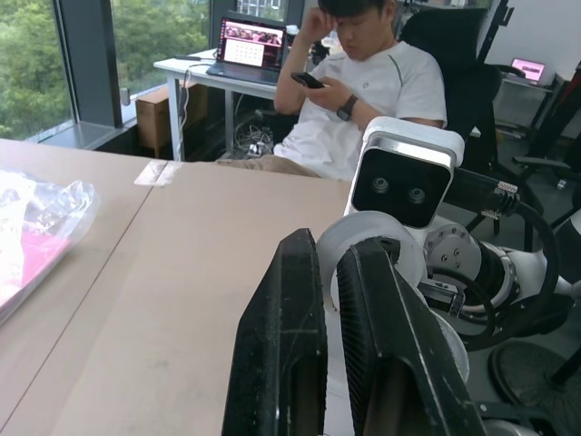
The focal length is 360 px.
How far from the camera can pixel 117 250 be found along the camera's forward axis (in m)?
0.429

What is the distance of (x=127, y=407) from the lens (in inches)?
11.06

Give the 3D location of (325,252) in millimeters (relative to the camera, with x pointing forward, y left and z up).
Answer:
(100, -9, -10)

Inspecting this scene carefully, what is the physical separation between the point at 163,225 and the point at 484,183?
1.363 feet

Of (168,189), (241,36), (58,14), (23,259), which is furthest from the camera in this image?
(241,36)

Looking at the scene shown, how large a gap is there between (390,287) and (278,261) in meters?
0.025

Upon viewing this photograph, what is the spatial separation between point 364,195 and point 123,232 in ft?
1.263

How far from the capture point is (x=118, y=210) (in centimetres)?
49.7

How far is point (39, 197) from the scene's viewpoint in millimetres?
424

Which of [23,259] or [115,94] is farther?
[115,94]

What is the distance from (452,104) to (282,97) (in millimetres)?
489

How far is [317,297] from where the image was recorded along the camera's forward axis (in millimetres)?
68

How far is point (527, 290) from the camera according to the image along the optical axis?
293 millimetres

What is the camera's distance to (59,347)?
314 mm

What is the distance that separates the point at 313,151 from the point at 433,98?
1.130ft

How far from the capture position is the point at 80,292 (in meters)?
0.369

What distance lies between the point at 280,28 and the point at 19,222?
134.6cm

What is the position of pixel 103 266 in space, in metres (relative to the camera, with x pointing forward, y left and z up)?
(0.405, 0.214, -0.056)

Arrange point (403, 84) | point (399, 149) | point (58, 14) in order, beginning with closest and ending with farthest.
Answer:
point (399, 149)
point (403, 84)
point (58, 14)

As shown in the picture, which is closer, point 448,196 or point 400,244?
point 400,244

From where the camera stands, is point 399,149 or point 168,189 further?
point 168,189

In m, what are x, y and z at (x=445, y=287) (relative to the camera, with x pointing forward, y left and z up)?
(0.177, -0.076, -0.035)

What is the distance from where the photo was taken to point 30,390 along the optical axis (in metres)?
0.280
